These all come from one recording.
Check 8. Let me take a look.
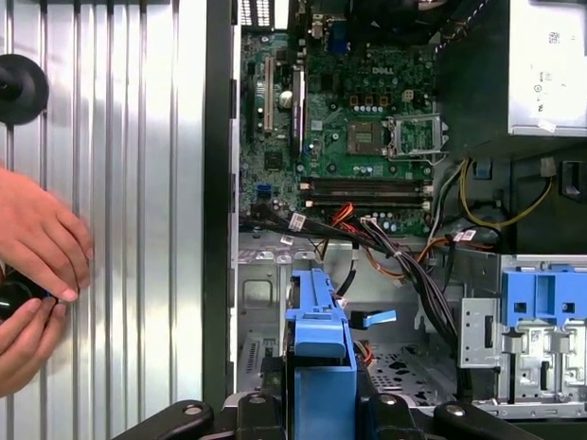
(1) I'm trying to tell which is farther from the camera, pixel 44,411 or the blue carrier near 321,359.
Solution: pixel 44,411
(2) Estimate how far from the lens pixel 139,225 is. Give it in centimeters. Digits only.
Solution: 46.2
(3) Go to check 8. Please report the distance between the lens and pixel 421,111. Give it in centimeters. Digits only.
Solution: 46.0
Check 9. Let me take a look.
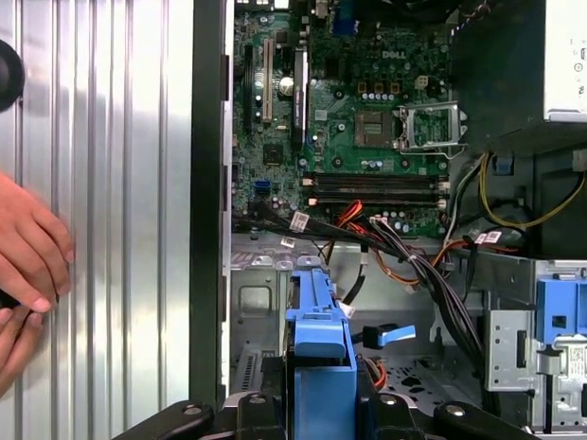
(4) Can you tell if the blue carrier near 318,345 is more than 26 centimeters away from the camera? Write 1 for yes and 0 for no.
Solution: 0
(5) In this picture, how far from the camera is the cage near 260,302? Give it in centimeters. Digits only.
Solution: 42.2
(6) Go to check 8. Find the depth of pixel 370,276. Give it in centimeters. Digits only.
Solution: 47.7
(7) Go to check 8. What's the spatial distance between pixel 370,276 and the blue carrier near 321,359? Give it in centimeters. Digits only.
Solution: 35.8
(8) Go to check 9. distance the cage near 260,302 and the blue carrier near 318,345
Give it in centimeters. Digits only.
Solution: 30.2
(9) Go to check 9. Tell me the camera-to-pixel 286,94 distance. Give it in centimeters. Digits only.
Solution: 40.3
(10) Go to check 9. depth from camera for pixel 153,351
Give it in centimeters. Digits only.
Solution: 41.9
